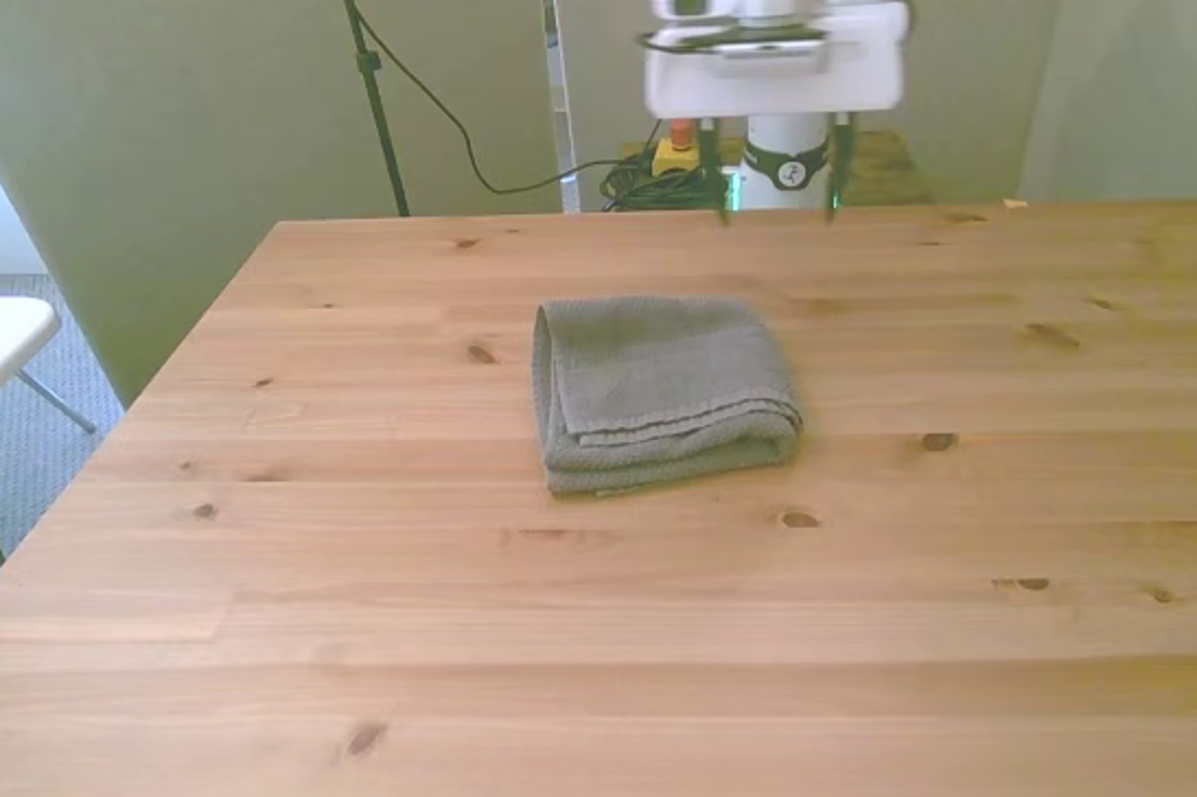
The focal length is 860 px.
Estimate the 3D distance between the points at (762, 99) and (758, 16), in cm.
7.3
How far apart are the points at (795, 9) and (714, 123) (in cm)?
11.7
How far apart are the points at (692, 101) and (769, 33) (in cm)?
8.4
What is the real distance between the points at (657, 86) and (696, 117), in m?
0.042
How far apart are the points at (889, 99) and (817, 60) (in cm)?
6.5
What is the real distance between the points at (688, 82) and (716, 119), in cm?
4.0
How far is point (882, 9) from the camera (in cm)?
66.1
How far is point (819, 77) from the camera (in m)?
0.676
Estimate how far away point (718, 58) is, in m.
0.686
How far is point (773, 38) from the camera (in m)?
0.657
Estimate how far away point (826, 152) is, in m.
0.708
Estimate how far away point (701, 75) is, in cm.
69.1
